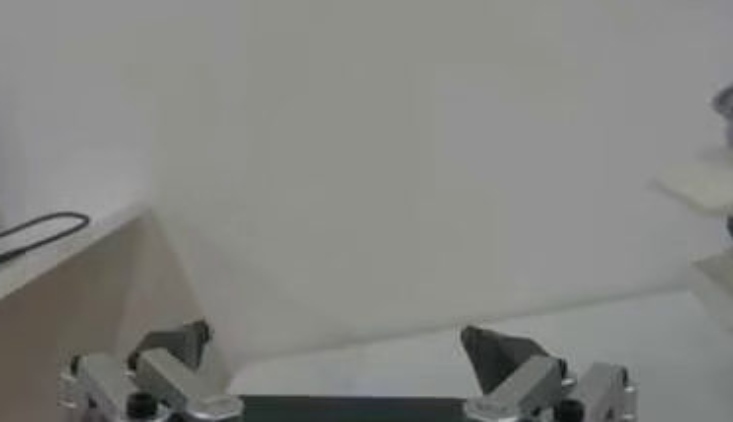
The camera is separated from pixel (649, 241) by 66.2 cm.
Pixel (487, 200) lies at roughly 67.1 cm from the camera.
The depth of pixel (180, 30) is 66.8 cm.
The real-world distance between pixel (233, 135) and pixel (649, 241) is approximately 43.5 cm.
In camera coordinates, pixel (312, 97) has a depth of 66.8 cm.
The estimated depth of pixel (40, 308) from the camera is 75.7 cm.
